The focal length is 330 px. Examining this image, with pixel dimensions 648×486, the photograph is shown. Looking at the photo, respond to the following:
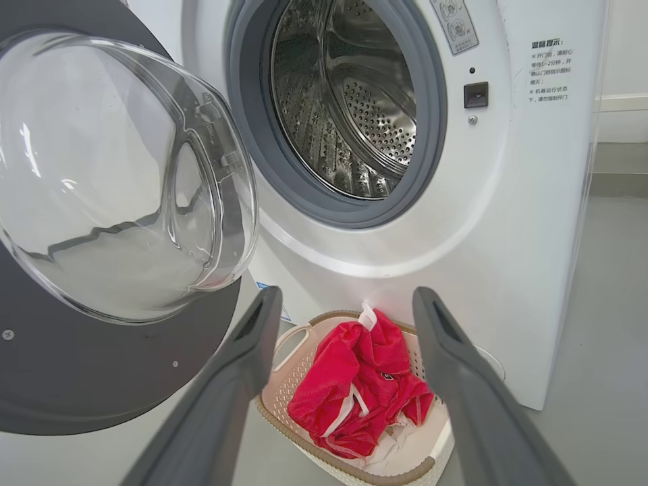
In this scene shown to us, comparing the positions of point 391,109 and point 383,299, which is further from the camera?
point 391,109

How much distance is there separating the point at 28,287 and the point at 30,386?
7.1 centimetres

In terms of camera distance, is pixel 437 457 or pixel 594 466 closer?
pixel 437 457

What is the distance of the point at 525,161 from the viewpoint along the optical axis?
301mm

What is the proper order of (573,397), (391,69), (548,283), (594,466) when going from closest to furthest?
(548,283), (594,466), (573,397), (391,69)

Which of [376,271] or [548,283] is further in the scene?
[376,271]

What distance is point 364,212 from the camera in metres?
0.482

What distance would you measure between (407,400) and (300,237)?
314 millimetres

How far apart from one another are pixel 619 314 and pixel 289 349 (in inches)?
24.08

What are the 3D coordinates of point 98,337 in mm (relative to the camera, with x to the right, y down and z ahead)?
(-194, 81, 289)

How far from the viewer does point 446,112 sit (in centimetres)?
33.8

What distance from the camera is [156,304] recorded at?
0.334m

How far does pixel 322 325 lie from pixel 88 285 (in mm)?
388

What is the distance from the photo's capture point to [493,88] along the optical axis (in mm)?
297

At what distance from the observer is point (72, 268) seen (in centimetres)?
26.8

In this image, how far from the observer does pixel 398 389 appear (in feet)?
1.576

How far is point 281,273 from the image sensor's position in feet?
2.253

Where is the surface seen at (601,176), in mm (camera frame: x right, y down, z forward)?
(760, -183, 872)

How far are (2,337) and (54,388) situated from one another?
2.15 inches

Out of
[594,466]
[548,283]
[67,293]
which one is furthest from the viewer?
[594,466]

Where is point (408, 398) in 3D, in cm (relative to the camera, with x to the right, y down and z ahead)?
(12.1, 22.5, 47.7)

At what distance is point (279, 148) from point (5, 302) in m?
0.426

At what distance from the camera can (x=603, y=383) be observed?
19.61 inches
